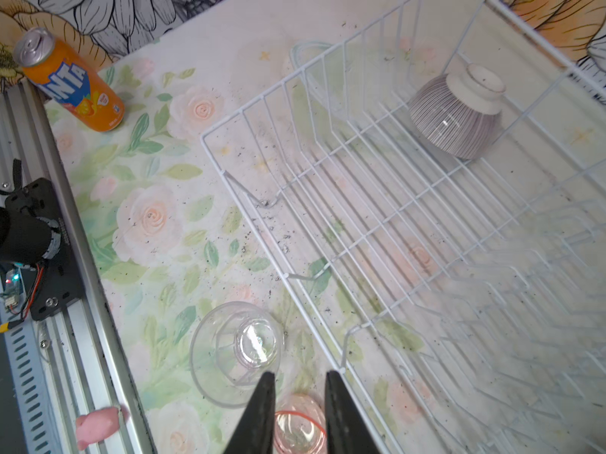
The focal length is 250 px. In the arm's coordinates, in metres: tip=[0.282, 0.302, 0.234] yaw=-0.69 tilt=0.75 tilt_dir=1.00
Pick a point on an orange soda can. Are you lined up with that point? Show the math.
Orange soda can: pixel (50, 62)
Going straight down, the gripper lands at: (317, 338)
Error right in the picture ≈ -0.308 m
Error up in the picture ≈ 0.304 m
Picture right, in the arm's axes = (cos(yaw), sin(yaw)) = (cos(-0.69), sin(-0.69)) = (0.771, -0.637)
Picture up, in the arm's axes = (-sin(yaw), cos(yaw)) = (0.637, 0.771)
Move = error right × picture right + error up × picture up = -0.308 × (0.771, -0.637) + 0.304 × (0.637, 0.771) = (-0.044, 0.431) m
New position = tip + move = (0.282, 0.302) + (-0.044, 0.431) = (0.238, 0.733) m
Length of the move = √((-0.044)² + 0.431²) = 0.433 m
Lined up (within 0.02 m)? 0.433 ≥ 0.02, so no
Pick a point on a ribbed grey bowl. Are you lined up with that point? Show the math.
Ribbed grey bowl: pixel (456, 128)
Going straight down, the gripper lands at: (317, 338)
Error right in the picture ≈ 0.163 m
Error up in the picture ≈ 0.211 m
Picture right, in the arm's axes = (cos(yaw), sin(yaw)) = (cos(-0.69), sin(-0.69)) = (0.771, -0.637)
Picture up, in the arm's axes = (-sin(yaw), cos(yaw)) = (0.637, 0.771)
Move = error right × picture right + error up × picture up = 0.163 × (0.771, -0.637) + 0.211 × (0.637, 0.771) = (0.260, 0.059) m
New position = tip + move = (0.282, 0.302) + (0.260, 0.059) = (0.542, 0.361) m
Length of the move = √(0.260² + 0.059²) = 0.267 m
Lined up (within 0.02 m)? 0.267 ≥ 0.02, so no
